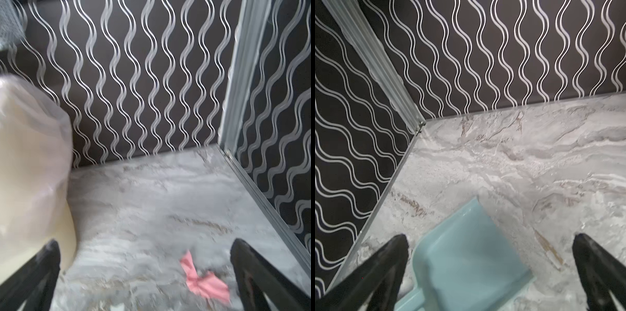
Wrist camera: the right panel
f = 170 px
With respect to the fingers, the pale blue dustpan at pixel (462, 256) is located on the left.
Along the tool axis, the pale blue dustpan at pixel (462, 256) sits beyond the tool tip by 8.5 centimeters.
